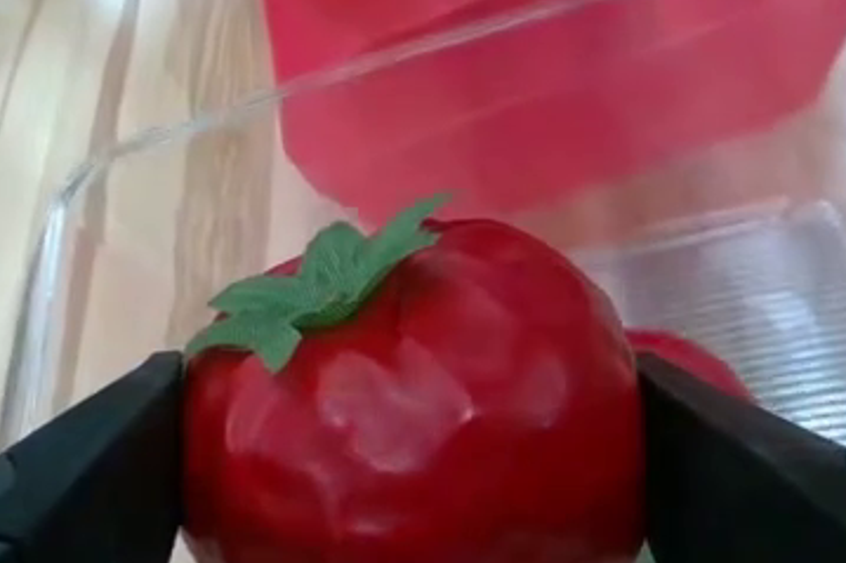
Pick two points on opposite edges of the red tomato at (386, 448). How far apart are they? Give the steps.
Real size ≈ 5.5 cm
Edges: (187, 448), (642, 448)
Apparent size = 642 - 187 = 455 px
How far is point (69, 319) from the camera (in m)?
0.216
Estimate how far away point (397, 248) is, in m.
0.095
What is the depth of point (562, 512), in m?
0.085
